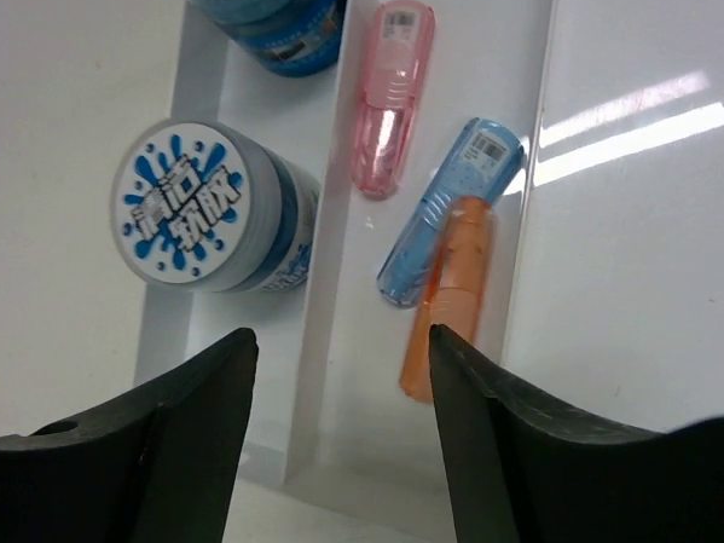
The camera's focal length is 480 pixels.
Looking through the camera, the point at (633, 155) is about 19 centimetres away.
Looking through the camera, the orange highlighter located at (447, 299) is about 20 centimetres away.
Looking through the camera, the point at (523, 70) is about 20 centimetres away.
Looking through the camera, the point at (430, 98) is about 22 centimetres away.
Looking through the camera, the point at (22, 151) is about 29 centimetres away.
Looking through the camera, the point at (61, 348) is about 28 centimetres away.
